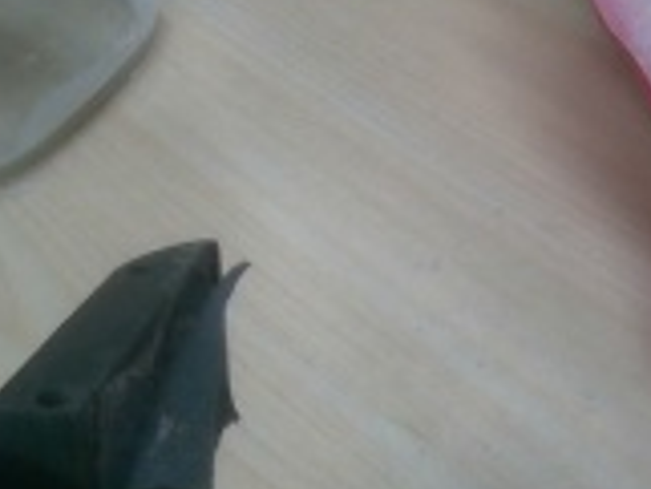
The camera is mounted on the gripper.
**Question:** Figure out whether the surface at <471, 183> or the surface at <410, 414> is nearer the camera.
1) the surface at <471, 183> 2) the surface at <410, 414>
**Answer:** 2

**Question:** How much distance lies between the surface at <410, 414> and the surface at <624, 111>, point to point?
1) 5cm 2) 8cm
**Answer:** 2

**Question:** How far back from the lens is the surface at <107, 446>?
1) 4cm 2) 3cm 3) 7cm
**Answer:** 3

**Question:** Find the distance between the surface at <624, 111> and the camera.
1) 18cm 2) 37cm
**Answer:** 1

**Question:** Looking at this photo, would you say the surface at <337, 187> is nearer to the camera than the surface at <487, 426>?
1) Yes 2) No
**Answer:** 2

